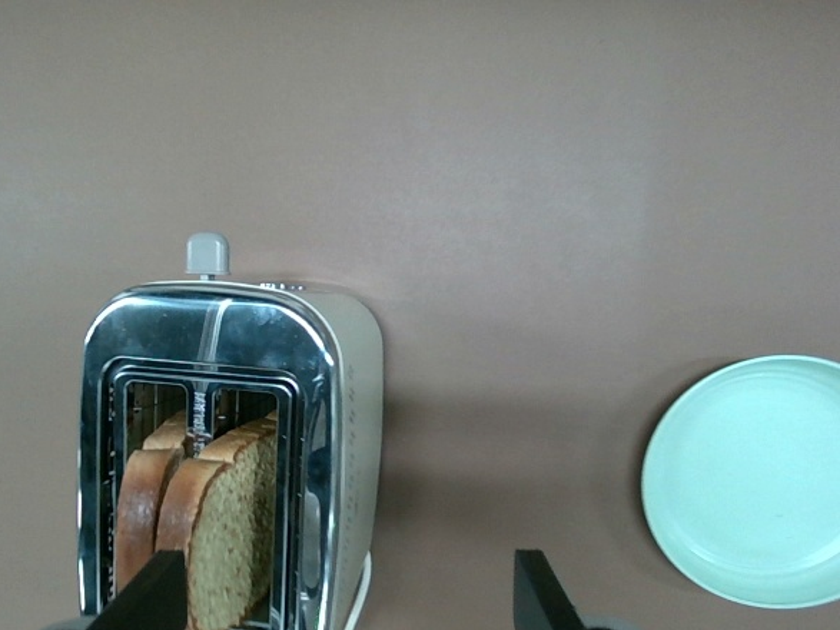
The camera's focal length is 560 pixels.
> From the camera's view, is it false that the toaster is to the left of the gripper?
no
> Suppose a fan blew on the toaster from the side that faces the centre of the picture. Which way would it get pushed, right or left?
left
